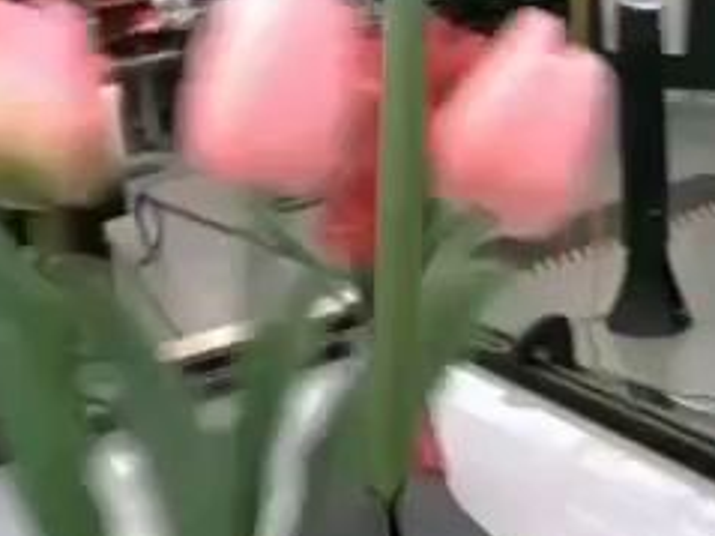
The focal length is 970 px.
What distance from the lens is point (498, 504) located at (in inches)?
24.35

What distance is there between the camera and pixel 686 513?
1.918 feet

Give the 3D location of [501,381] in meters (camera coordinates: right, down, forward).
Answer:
(0.116, 0.094, 0.798)

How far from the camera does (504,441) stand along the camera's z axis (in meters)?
0.699

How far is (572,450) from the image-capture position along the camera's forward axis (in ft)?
2.208

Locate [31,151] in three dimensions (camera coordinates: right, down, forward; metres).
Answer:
(-0.074, -0.026, 0.218)

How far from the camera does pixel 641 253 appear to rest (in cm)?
311.1

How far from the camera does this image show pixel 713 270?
11.359 feet

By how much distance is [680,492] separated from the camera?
1.992 ft

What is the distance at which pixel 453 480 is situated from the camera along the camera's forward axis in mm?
654

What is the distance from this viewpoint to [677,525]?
57.2 cm
